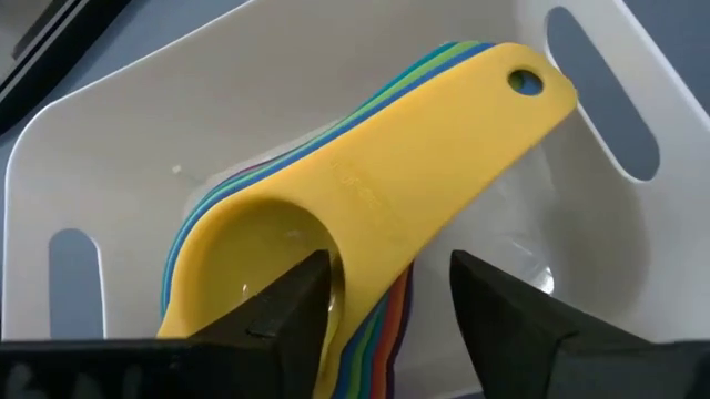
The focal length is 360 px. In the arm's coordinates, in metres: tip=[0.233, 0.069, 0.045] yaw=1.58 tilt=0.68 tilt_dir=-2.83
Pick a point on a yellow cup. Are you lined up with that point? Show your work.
Yellow cup: at (366, 200)
Where the gripper would land if it went straight down: (391, 265)
Error right in the picture: about -0.002 m
Error up in the picture: about 0.014 m
Picture right, in the arm's axes = (cos(yaw), sin(yaw)) = (cos(1.58), sin(1.58)) = (-0.009, 1.000)
Picture up, in the arm's axes = (-sin(yaw), cos(yaw)) = (-1.000, -0.009)
Move = error right * picture right + error up * picture up = -0.002 * (-0.009, 1.000) + 0.014 * (-1.000, -0.009) = (-0.014, -0.002) m
New position = tip + move = (0.233, 0.069) + (-0.014, -0.002) = (0.219, 0.067) m
Length of the move = sqrt((-0.014)^2 + (-0.002)^2) = 0.014 m
Lined up (within 0.02 m)? 0.014 < 0.02, so yes
